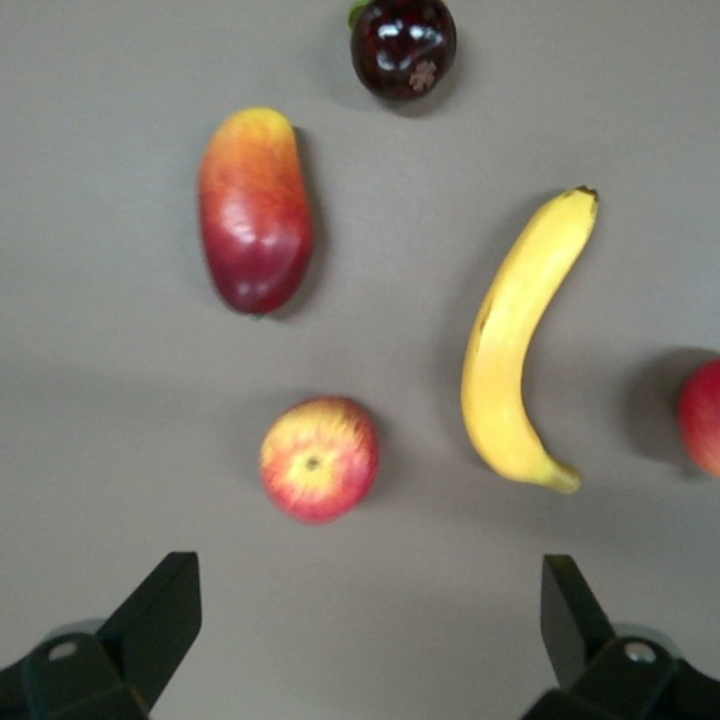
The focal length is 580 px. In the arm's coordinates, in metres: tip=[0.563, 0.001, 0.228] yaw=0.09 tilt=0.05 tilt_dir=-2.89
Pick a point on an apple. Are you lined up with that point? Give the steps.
Apple: at (320, 449)
Where the gripper would land: (409, 425)
Gap right in the picture ≈ -0.049 m
Gap up in the picture ≈ -0.002 m
Picture right, in the arm's axes = (cos(yaw), sin(yaw)) = (cos(0.09), sin(0.09)) = (0.996, 0.090)
Picture up, in the arm's axes = (-sin(yaw), cos(yaw)) = (-0.090, 0.996)
Move = gap right × picture right + gap up × picture up = -0.049 × (0.996, 0.090) + (-0.002) × (-0.090, 0.996) = (-0.049, -0.006) m
New position = tip + move = (0.563, 0.001) + (-0.049, -0.006) = (0.514, -0.005) m
Distance to move = √((-0.049)² + (-0.006)²) = 0.049 m
Lined up (within 0.02 m)? 0.049 ≥ 0.02, so no
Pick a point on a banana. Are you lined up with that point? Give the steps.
Banana: at (503, 435)
Where the gripper would land: (409, 425)
Gap right in the picture ≈ 0.059 m
Gap up in the picture ≈ 0.001 m
Picture right, in the arm's axes = (cos(yaw), sin(yaw)) = (cos(0.09), sin(0.09)) = (0.996, 0.090)
Picture up, in the arm's axes = (-sin(yaw), cos(yaw)) = (-0.090, 0.996)
Move = gap right × picture right + gap up × picture up = 0.059 × (0.996, 0.090) + 0.001 × (-0.090, 0.996) = (0.059, 0.006) m
New position = tip + move = (0.563, 0.001) + (0.059, 0.006) = (0.622, 0.007) m
Distance to move = √(0.059² + 0.006²) = 0.059 m
Lined up (within 0.02 m)? 0.059 ≥ 0.02, so no
